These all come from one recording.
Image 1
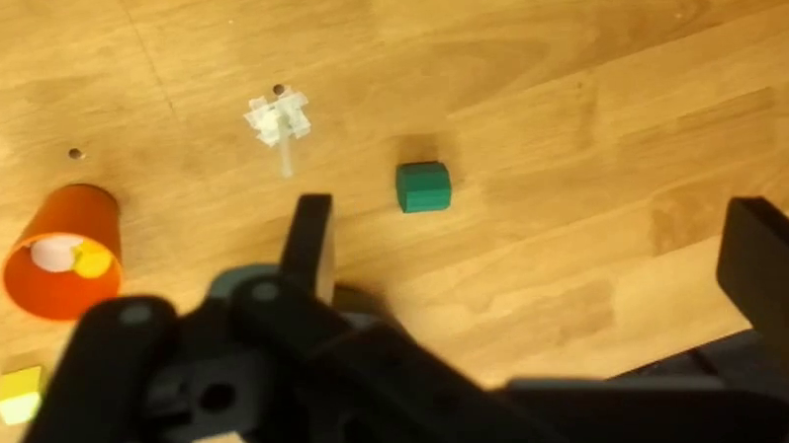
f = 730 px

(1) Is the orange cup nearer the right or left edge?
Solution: left
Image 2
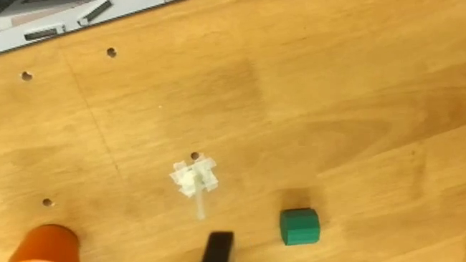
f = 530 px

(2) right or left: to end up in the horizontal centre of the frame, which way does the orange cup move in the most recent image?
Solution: right
